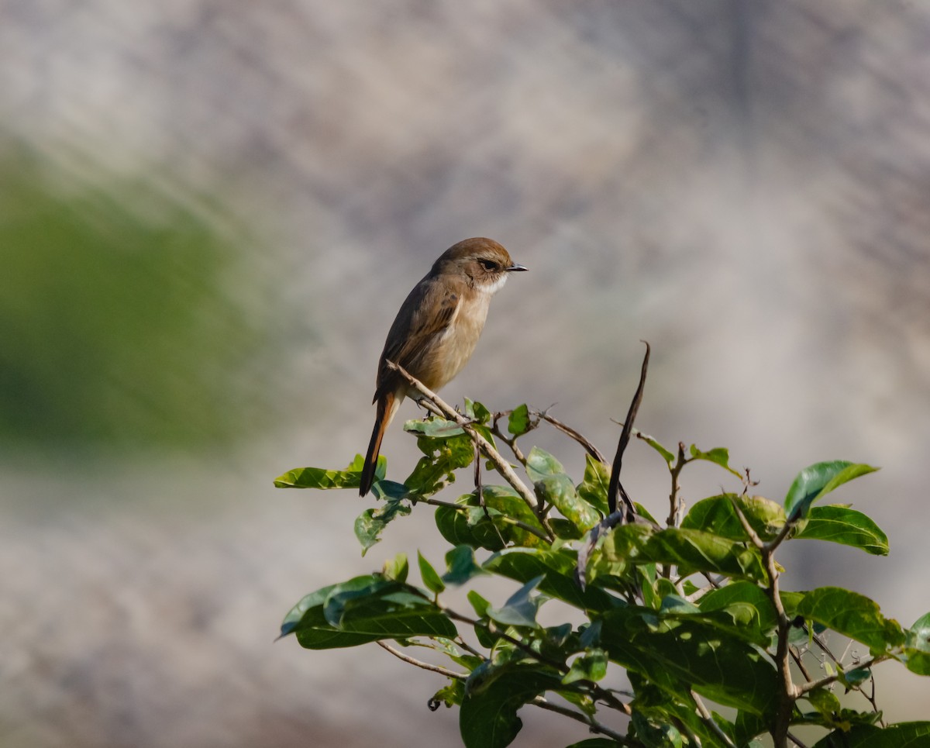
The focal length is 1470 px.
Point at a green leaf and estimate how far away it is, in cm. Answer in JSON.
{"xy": [690, 658], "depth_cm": 73.5}
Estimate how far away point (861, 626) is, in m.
0.73
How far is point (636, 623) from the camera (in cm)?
72.9
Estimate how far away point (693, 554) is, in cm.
72.3
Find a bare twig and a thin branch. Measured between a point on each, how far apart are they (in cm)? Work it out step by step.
Bare twig: pixel (622, 446), depth ≈ 71.9 cm
Thin branch: pixel (540, 659), depth ≈ 73.9 cm
Offset across the image ≈ 11.5 cm
Depth offset = 73.9 − 71.9 = 2.0 cm
Straight-line distance = √(offset across the image² + depth offset²) = √(11.5² + 2.0²) = 11.7 cm
